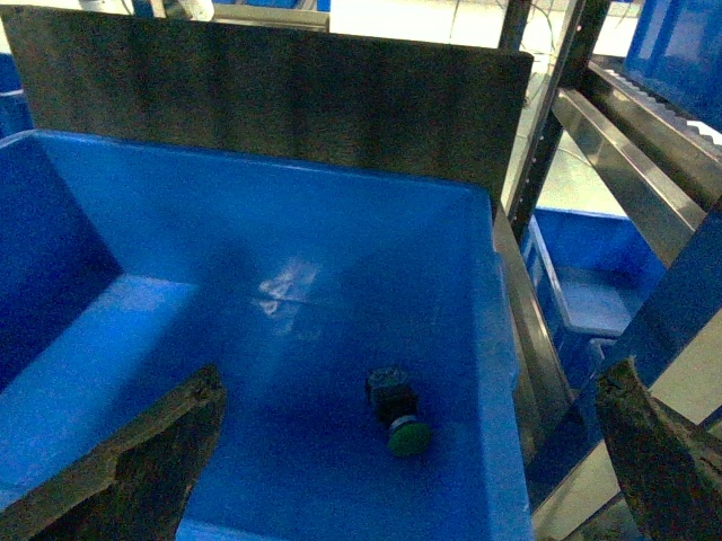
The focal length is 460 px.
would 0.3 meters of forward travel leave the gripper short of the green button
Answer:
No.
How far left or right of the fingertips is the green button? (Unit: m)
Answer:
Right by 0.023 meters.
